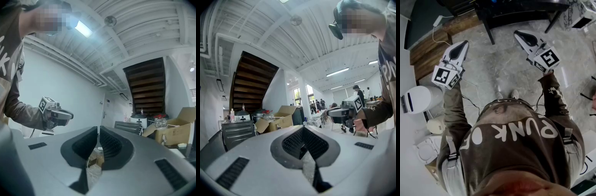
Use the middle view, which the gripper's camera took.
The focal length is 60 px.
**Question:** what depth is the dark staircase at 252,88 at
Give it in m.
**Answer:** about 1.890 meters

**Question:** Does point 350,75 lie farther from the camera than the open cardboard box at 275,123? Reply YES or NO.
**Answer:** YES

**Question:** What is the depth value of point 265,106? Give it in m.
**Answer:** about 2.473 meters

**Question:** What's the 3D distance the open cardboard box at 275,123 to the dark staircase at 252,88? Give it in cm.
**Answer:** about 177.1 centimeters

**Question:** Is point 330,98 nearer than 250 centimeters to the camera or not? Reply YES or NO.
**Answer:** NO

